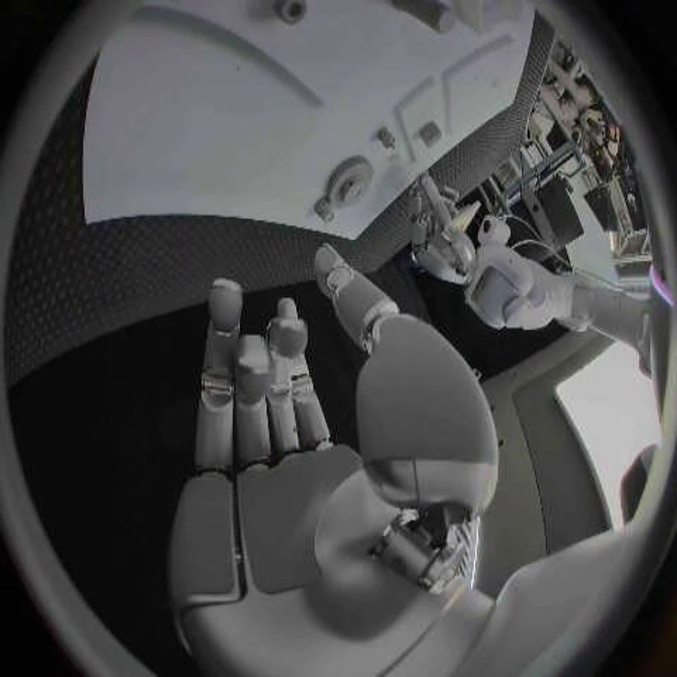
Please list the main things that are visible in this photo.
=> Robotic hands, a pale work surface, small parts, background equipment
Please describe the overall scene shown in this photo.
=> A wide, circular view shows a jointed robotic hand in the foreground, with a second robotic hand and arm to the right. Beyond them is a pale surface holding several small objects, including a round one with a raised centre. Assorted equipment can be seen in the background at the upper right.
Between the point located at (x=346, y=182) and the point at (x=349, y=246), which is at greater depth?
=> point at (x=349, y=246)
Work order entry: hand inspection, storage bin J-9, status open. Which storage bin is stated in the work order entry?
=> Bin J-9
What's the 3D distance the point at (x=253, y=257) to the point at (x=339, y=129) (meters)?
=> 0.157
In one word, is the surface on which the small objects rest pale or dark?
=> Pale
